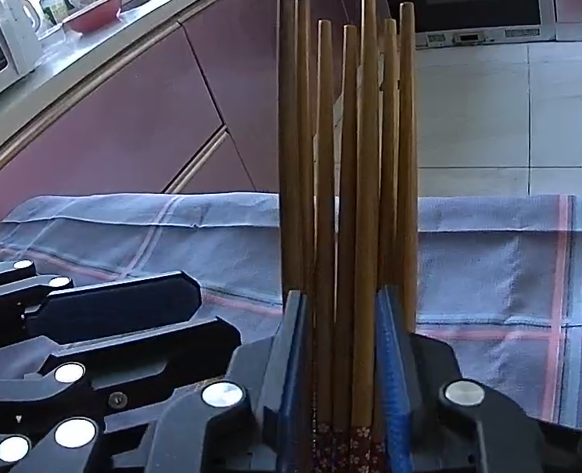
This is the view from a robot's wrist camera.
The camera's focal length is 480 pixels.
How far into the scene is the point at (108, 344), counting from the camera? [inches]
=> The camera is 5 inches from the point at (108, 344).
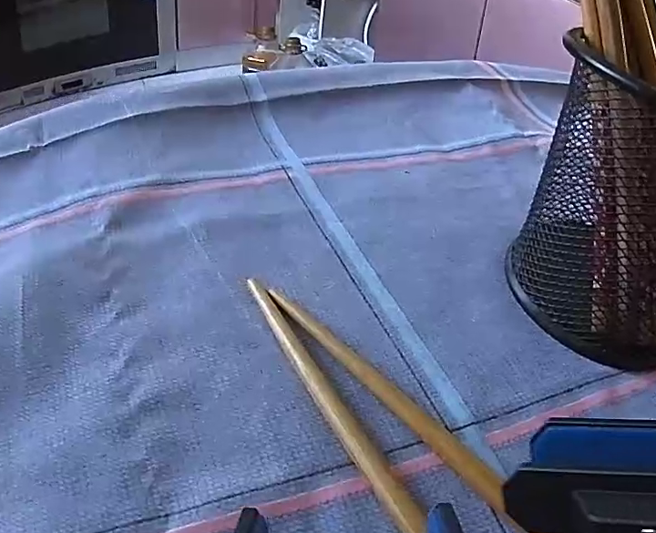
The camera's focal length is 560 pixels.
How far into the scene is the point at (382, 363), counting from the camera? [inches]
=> The camera is 7 inches from the point at (382, 363).
